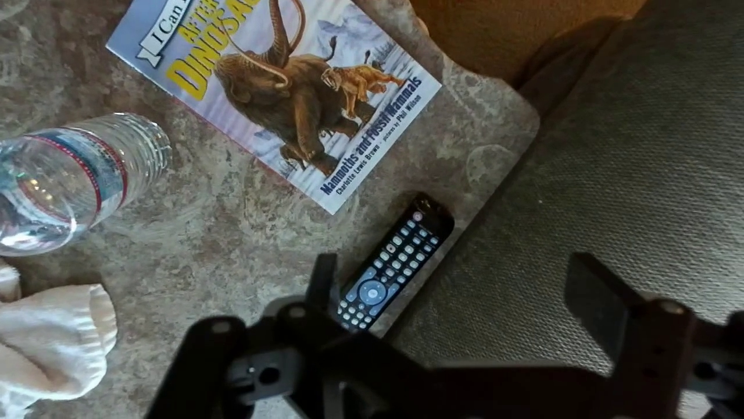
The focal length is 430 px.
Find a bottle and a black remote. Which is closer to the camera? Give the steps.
Bottle: pixel (78, 167), depth ≈ 24.9 cm
Black remote: pixel (419, 231), depth ≈ 39.3 cm
Depths: 24.9 < 39.3
Closer to the camera: bottle
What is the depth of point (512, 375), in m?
0.093
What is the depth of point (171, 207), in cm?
39.3
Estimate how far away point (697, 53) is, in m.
0.284
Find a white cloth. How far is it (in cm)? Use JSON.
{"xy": [58, 323], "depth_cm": 39.4}
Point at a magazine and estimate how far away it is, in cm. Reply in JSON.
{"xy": [288, 68], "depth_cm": 36.1}
